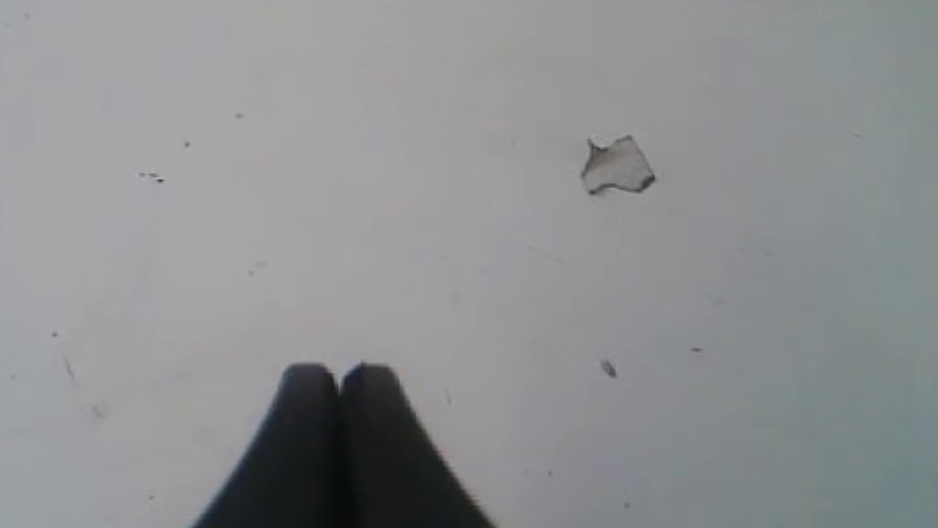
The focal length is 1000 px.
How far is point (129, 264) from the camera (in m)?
0.289
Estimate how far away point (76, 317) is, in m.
0.278
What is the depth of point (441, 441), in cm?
24.5
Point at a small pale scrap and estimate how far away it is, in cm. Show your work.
Pixel: (616, 166)
Edges: (586, 165), (647, 165)
Size in pixels = 647 - 586 = 61 px
Real size ≈ 1.8 cm
Distance = focal length * real size / size in pixels = 1000 * 1.8 / 61 = 29.5 cm
